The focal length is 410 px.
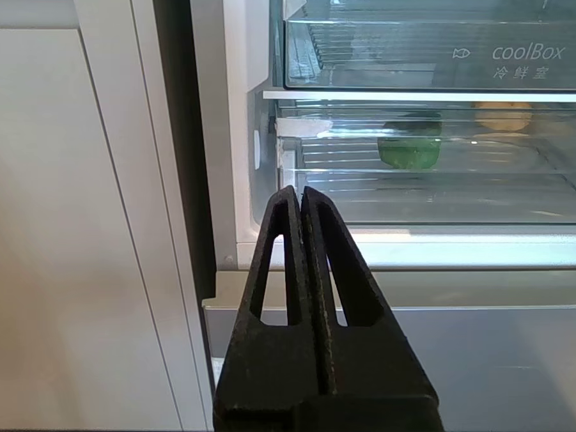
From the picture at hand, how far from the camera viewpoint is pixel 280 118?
0.48 meters

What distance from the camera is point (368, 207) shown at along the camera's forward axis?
1.864 ft

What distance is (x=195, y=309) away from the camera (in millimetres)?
623

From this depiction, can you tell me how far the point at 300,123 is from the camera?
48.6cm

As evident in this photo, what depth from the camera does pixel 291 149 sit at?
1.659ft

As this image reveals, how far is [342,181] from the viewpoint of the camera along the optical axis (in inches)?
21.22

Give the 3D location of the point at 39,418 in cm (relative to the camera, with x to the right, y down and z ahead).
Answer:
(-49.1, 40.1, 78.2)

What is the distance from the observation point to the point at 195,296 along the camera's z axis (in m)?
0.61

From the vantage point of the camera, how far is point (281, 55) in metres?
0.43
